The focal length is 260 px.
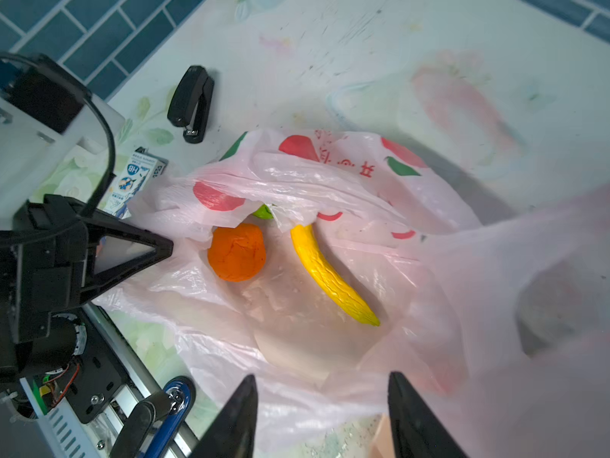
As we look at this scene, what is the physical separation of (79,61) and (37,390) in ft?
1.536

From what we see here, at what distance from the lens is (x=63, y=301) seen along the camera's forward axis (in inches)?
6.72

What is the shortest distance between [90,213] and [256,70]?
0.346 m

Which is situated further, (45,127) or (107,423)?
(107,423)

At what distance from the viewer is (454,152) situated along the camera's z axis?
33.8 cm

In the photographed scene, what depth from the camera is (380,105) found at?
1.230 feet

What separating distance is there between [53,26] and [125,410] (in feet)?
1.699

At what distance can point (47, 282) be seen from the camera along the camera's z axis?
16.2cm

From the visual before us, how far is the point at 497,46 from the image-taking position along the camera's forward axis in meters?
0.366

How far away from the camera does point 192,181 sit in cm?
23.5

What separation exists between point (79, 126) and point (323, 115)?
0.292 meters

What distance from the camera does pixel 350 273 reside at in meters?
0.304

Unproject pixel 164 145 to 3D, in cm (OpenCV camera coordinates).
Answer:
(-22.1, -12.2, 42.5)

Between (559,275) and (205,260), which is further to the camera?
(559,275)

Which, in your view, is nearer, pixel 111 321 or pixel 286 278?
pixel 286 278

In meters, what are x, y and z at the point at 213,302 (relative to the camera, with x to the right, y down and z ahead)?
(-0.082, 0.063, 0.237)

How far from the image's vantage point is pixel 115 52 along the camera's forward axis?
0.481m

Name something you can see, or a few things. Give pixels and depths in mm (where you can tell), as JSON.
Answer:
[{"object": "black stapler", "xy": [190, 103], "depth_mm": 383}, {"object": "green ball", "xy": [264, 212]}, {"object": "orange ball", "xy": [236, 258], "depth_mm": 312}, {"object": "small carton", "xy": [133, 182], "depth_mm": 399}]
